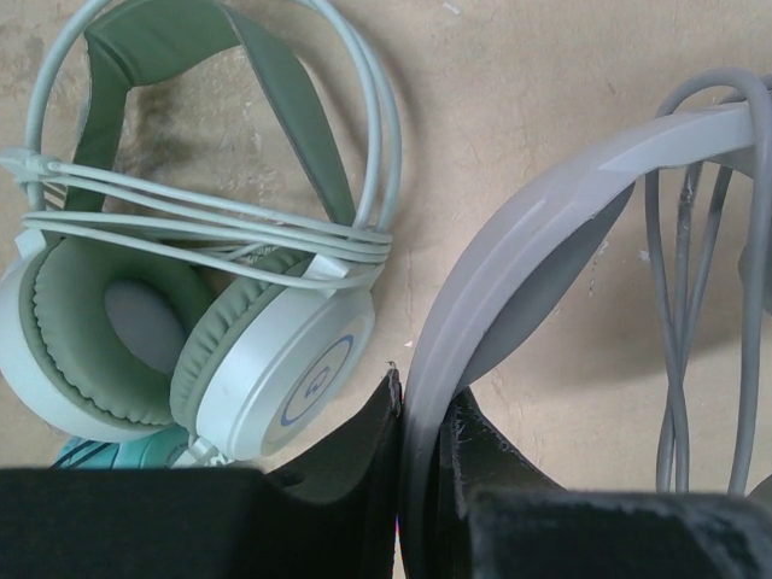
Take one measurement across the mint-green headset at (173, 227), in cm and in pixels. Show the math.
Actual size ~ 16.5 cm
Edge pixels: (23, 217), (390, 242)
Apparent size = sqrt((390 - 23)**2 + (242 - 217)**2) = 368 px
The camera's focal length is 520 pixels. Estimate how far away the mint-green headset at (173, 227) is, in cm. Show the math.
Distance = focal length * actual size / apparent size = 520 * 16.5 / 368 = 23.3 cm
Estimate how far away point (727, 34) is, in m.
0.243
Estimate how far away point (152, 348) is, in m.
0.236
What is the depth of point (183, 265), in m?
0.275
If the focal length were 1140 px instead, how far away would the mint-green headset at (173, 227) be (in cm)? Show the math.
Distance = focal length * actual size / apparent size = 1140 * 16.5 / 368 = 51.1 cm
